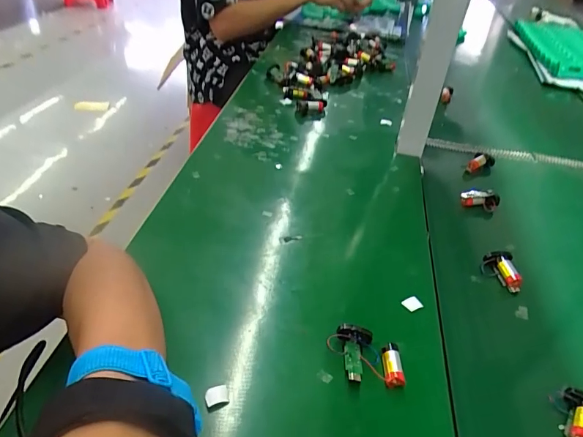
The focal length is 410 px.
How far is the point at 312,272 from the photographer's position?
0.454m

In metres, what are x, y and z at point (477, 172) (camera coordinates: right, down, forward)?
(0.304, -0.076, 0.678)

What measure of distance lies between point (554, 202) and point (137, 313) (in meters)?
0.617

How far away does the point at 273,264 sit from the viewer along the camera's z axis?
45.6 centimetres

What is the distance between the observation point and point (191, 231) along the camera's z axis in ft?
1.640

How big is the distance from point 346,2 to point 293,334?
1100 mm

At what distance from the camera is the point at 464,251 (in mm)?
507

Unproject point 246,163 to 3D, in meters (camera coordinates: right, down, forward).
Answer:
(-0.066, -0.080, 0.601)

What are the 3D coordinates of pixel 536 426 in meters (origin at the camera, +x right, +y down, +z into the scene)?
(0.214, 0.182, 0.362)

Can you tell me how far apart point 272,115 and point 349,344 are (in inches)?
17.99

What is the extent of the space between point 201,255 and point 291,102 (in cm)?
41.9

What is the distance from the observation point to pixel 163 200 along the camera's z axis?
0.526m

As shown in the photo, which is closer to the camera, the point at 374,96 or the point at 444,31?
the point at 444,31

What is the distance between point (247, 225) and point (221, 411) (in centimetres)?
22.3

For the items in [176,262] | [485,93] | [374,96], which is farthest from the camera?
[485,93]

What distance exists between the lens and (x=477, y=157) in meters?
0.683

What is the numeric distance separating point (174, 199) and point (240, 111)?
24.5cm

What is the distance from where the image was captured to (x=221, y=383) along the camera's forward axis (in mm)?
345

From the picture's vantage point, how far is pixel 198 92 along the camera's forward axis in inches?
49.86

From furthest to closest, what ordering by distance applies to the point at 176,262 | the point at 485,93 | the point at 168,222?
the point at 485,93, the point at 168,222, the point at 176,262

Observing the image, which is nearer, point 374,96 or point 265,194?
point 265,194

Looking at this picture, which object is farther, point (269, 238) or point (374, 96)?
point (374, 96)

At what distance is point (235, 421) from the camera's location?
0.330m
